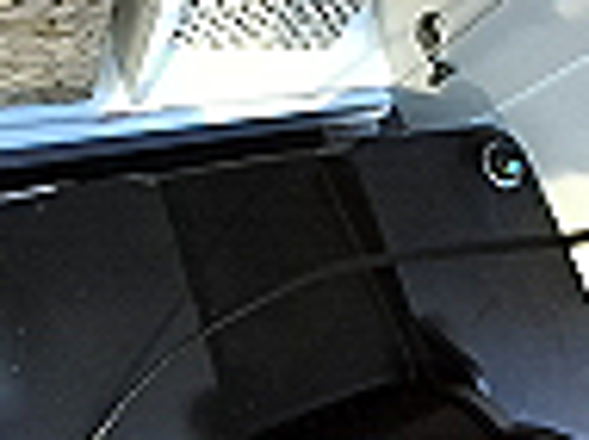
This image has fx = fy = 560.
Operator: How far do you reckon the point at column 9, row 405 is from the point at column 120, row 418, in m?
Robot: About 0.073 metres
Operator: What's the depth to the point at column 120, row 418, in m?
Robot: About 0.385 metres
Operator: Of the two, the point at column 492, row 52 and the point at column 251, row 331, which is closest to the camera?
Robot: The point at column 251, row 331
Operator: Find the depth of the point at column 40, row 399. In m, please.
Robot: About 0.370 metres
